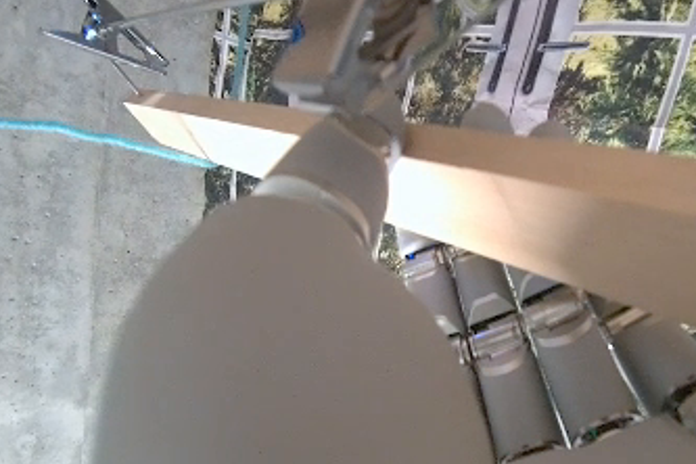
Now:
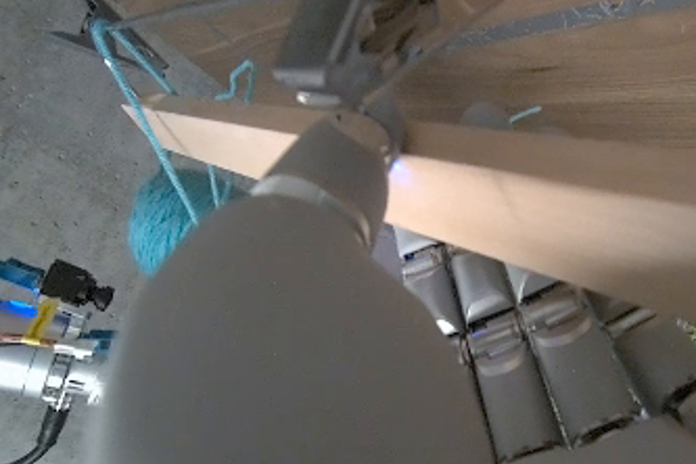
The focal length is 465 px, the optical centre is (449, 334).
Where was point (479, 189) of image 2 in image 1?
moved
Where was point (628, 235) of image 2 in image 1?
moved
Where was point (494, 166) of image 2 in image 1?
moved
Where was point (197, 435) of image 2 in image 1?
on the gripper
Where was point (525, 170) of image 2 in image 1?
moved
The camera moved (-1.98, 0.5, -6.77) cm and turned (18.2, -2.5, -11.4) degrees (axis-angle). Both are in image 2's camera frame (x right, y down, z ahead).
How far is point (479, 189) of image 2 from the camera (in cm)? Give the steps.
Match in image 1: it moved, so can't triangulate
Depth ≈ 11.0 cm
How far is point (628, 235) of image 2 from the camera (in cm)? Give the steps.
Match in image 1: it moved, so can't triangulate
Depth ≈ 9.1 cm
